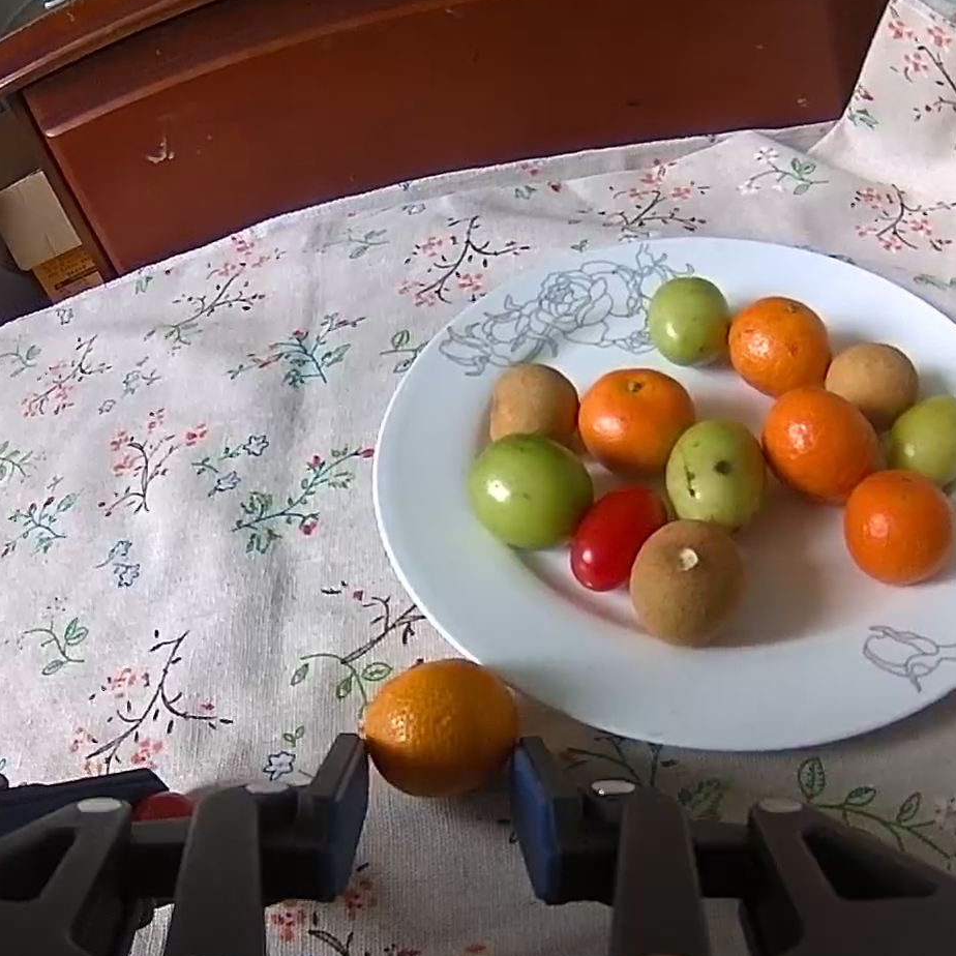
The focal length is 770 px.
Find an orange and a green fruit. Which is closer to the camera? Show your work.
Orange: at (901, 528), depth ≈ 16.0 cm
Green fruit: at (528, 486), depth ≈ 19.5 cm
Compare the depths: 16.0 < 19.5
Closer: orange
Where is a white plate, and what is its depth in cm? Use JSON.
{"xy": [827, 654], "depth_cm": 16.3}
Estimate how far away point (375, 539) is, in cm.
23.2
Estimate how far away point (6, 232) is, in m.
0.475
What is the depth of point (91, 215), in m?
0.357
